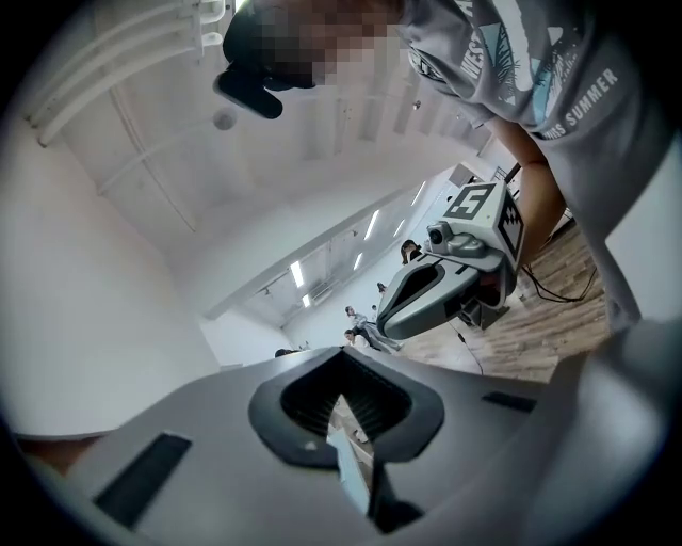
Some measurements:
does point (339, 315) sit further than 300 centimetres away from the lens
yes

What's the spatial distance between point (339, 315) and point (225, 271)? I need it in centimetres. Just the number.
432.3

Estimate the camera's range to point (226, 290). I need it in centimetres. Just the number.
135.3

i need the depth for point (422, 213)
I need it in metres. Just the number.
5.560

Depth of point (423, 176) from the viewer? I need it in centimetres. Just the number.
259.6

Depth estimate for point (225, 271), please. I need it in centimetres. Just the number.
142.8

